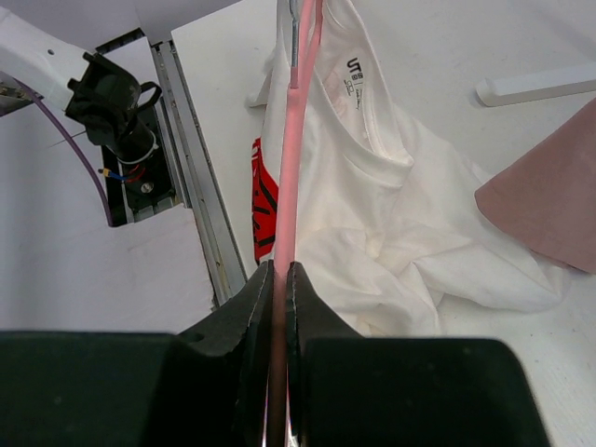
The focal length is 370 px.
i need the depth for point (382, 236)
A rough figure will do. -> That's 0.38 metres.
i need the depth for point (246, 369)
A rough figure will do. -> That's 0.07 metres.
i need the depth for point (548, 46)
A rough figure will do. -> That's 0.50 metres.
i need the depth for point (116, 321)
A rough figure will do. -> That's 0.45 metres.
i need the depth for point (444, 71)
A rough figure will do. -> That's 0.52 metres.
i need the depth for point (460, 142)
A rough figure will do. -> That's 0.46 metres.
